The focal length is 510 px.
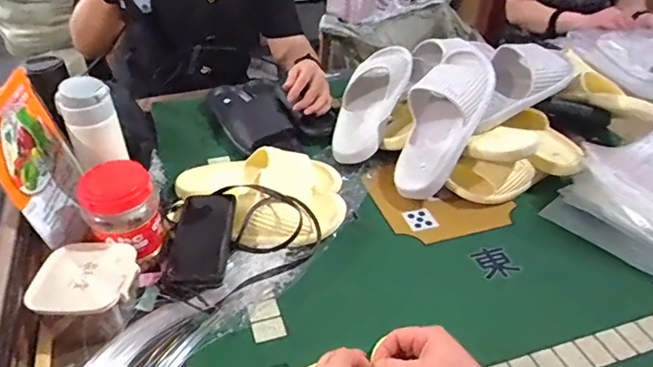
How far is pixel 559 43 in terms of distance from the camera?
1.352 metres

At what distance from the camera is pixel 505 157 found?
2.675 ft

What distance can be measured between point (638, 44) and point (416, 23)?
0.592 metres

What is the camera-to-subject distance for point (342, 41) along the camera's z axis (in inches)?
54.86

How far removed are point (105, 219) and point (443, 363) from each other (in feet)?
1.444

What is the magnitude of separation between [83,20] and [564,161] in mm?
895

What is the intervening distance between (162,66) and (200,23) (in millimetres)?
144

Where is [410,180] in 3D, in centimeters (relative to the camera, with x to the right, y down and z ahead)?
(13.7, -0.5, 83.0)

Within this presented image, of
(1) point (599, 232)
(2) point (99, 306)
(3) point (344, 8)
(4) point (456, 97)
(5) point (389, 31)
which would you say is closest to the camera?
(2) point (99, 306)

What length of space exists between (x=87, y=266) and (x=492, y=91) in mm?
672

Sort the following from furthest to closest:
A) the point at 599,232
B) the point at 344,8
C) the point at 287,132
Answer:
the point at 344,8
the point at 287,132
the point at 599,232

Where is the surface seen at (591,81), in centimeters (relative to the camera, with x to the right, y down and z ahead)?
(50.0, -19.2, 96.3)

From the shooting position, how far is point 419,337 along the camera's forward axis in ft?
1.688

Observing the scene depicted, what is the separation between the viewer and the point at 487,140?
0.820 meters

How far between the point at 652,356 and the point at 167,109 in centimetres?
90.2

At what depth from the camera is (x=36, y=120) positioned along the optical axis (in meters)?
0.678

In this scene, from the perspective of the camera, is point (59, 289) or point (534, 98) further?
point (534, 98)

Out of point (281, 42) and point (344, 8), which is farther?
point (344, 8)

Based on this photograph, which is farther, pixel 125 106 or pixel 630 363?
pixel 125 106

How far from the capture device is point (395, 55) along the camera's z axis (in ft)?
3.258

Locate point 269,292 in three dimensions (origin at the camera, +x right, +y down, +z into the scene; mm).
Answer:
(-74, 143, 662)

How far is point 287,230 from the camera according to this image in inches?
27.84

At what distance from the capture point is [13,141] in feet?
1.999
